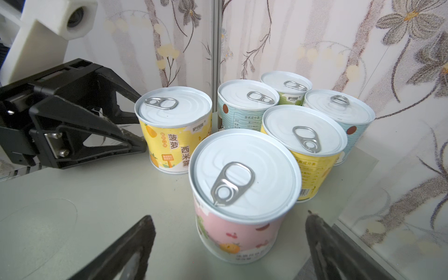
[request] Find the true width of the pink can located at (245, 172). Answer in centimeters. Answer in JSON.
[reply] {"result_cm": 6.3}
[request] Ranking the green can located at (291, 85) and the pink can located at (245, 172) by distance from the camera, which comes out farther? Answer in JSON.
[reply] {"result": "green can"}
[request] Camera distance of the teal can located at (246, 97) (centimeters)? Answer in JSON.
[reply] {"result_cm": 19.2}
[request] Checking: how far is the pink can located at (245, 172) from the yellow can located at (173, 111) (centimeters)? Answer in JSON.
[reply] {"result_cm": 9.6}
